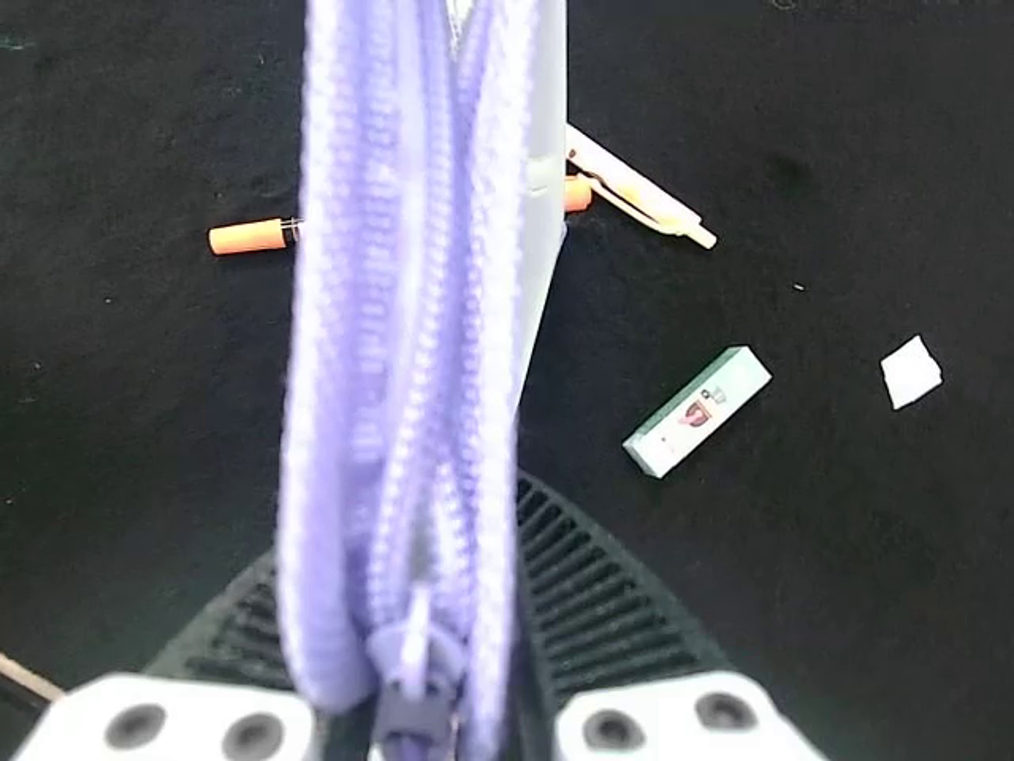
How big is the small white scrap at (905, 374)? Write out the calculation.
True span ~ 2.3 cm
Endpoints: (887, 386), (933, 357)
Span in the image = sqrt((933 - 887)**2 + (386 - 357)**2) = 54 px
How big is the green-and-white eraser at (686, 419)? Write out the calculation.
True span ~ 6.2 cm
Endpoints: (639, 462), (756, 358)
Span in the image = sqrt((756 - 639)**2 + (462 - 358)**2) = 157 px
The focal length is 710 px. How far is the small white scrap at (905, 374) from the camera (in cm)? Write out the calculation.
Distance from the camera = focal length * true span / span in the image = 710 * 2.3 / 54 = 30.2 cm
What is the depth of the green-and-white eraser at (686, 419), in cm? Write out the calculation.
Distance from the camera = focal length * true span / span in the image = 710 * 6.2 / 157 = 28.0 cm
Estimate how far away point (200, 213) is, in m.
0.27
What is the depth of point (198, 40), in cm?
26.9
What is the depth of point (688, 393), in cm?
28.2
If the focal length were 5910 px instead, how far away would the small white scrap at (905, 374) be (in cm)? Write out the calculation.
Distance from the camera = focal length * true span / span in the image = 5910 * 2.3 / 54 = 251.7 cm
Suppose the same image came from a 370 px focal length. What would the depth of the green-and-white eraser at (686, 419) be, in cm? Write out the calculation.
Distance from the camera = focal length * true span / span in the image = 370 * 6.2 / 157 = 14.6 cm
